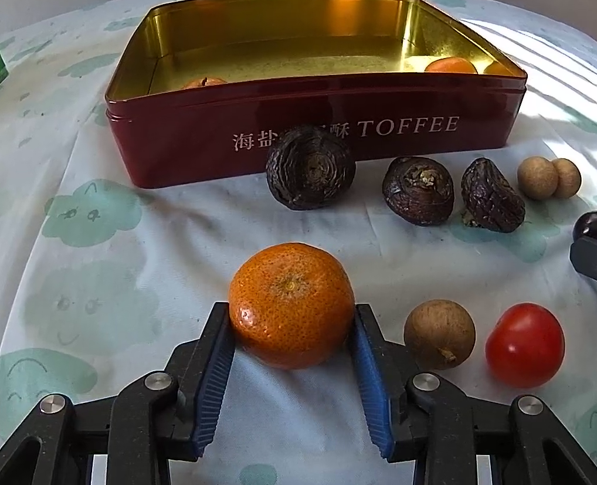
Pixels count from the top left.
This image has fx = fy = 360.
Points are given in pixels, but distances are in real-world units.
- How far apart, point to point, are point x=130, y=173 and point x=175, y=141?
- Approximately 34 mm
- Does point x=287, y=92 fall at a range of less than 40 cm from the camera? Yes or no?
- Yes
